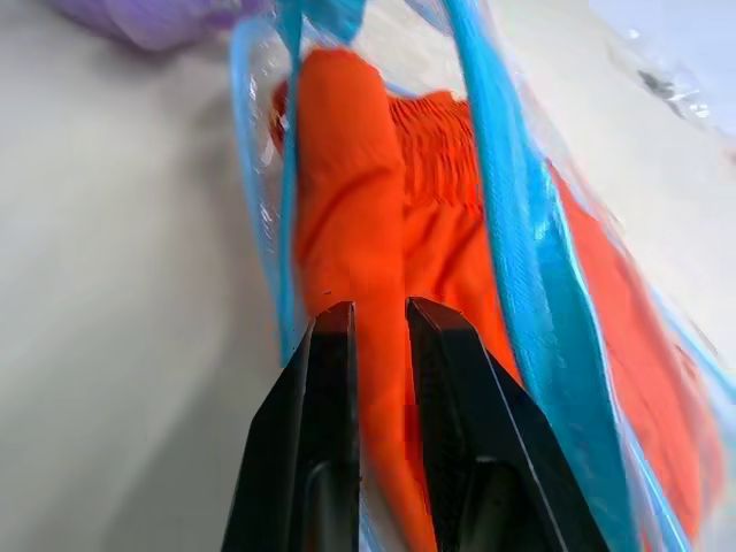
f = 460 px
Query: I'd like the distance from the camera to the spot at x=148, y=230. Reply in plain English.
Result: The z-distance from the camera to the spot at x=148, y=230 is 146 millimetres.
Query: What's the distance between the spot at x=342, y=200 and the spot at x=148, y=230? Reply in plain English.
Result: Straight-line distance, the spot at x=342, y=200 to the spot at x=148, y=230: 67 millimetres.
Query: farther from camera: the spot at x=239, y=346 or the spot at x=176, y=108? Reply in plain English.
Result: Of the spot at x=239, y=346 and the spot at x=176, y=108, the more remote from the camera is the spot at x=176, y=108.
